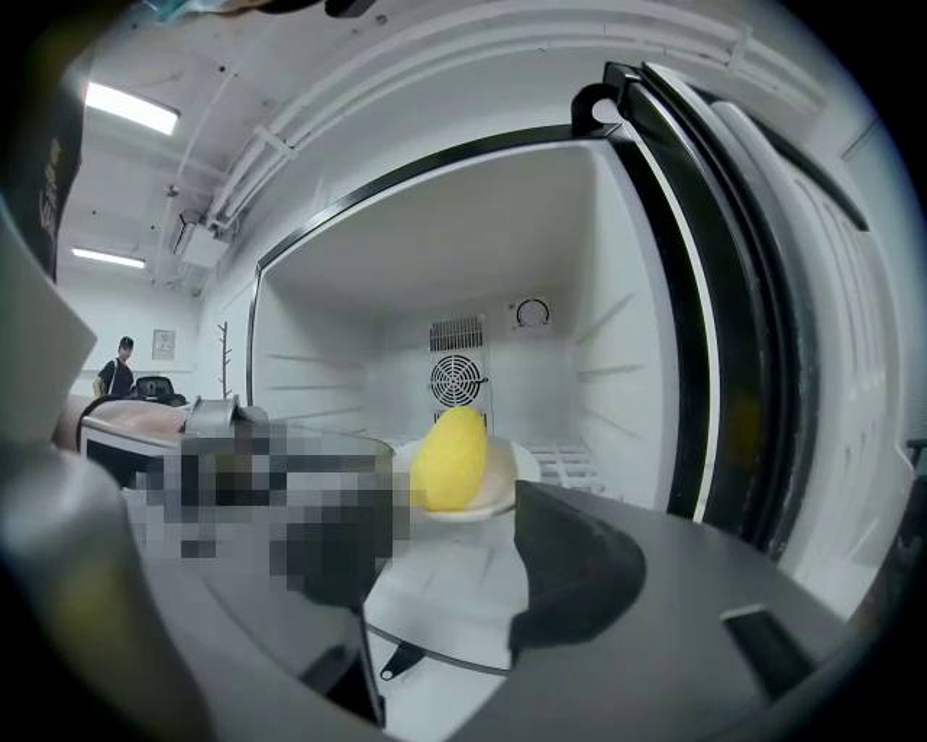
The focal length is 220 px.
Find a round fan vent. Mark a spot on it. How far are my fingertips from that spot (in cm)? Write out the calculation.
Where the fingertips would meet: at (444, 474), depth ≈ 10.7 cm
Round fan vent: at (455, 380), depth ≈ 32.7 cm
Forward = object depth - fingertip depth = 32.7 - 10.7 = 22.0 cm
Right of the fingertips ≈ 0.4 cm
Down from the fingertips ≈ -3.9 cm
Total distance = sqrt(forward^2 + right^2 + down^2) = sqrt(22.0^2 + 0.4^2 + (-3.9)^2) = 22.3 cm
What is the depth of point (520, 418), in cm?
30.5
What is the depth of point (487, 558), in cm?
25.1
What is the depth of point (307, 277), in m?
0.23
